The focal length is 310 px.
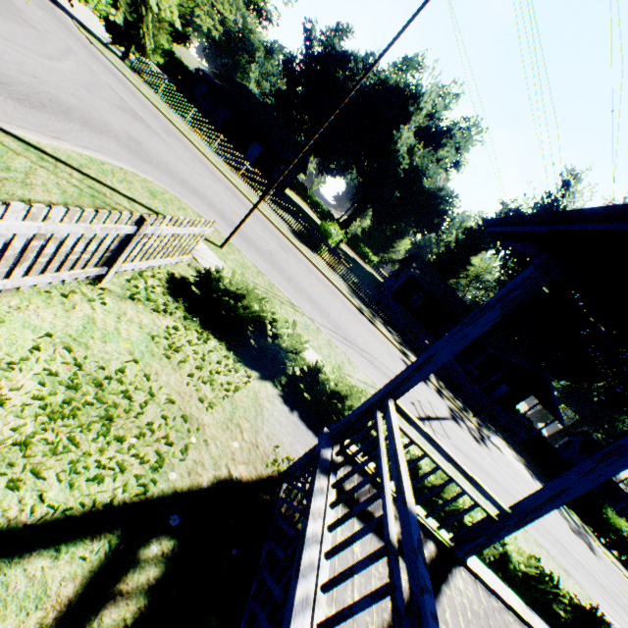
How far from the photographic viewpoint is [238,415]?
16.1 ft

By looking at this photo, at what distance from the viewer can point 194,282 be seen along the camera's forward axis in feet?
20.3

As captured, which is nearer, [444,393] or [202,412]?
[202,412]

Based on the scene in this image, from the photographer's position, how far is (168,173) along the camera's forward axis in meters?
11.0

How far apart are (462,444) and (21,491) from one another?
1576cm

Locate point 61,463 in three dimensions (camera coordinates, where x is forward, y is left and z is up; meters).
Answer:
(2.79, 2.25, -1.33)

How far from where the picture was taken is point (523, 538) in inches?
421

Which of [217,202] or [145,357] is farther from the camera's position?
[217,202]

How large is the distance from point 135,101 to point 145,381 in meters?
17.5

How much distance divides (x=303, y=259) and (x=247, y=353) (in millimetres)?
12582

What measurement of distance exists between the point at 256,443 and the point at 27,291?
3.53 metres

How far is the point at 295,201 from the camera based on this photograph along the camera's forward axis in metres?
46.7

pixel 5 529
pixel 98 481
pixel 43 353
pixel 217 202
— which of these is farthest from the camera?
pixel 217 202

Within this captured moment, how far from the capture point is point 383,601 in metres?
3.02

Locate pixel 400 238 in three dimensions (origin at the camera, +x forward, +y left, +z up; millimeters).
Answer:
(70125, -19394, 16764)

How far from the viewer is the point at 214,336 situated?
5977 millimetres

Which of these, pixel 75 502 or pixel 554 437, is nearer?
pixel 75 502

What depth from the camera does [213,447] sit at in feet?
13.5

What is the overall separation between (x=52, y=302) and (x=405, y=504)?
4.52 meters

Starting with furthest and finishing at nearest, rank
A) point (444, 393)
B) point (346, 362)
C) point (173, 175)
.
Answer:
1. point (444, 393)
2. point (173, 175)
3. point (346, 362)

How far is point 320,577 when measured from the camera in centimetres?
254

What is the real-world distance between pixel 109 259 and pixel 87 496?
3.20m

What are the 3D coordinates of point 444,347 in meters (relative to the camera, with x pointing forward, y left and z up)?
(3.78, -1.58, -0.41)
